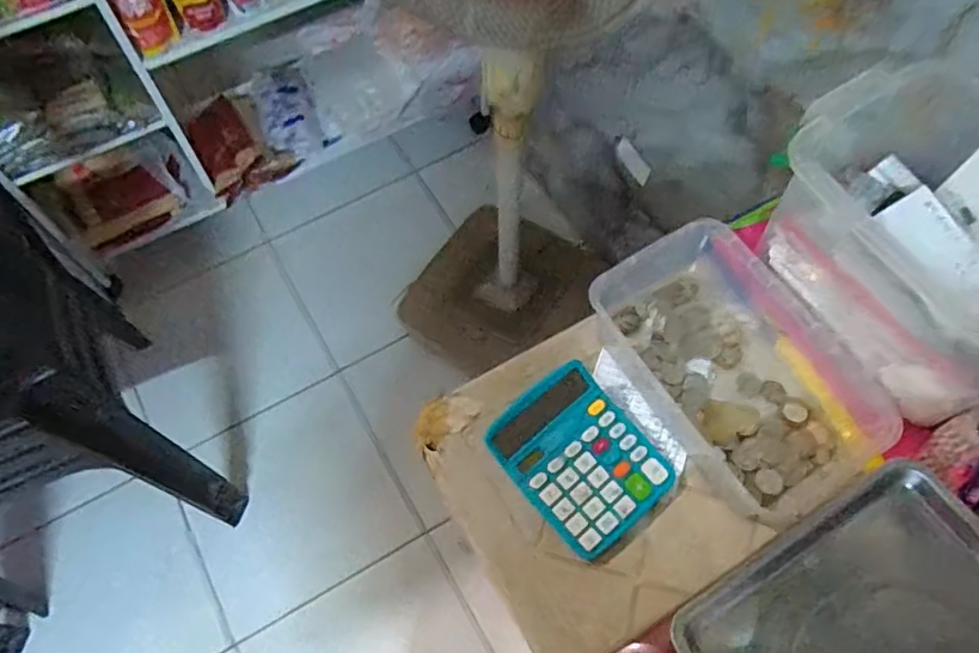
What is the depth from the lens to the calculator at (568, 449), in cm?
61.1
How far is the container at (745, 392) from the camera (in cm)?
62.7
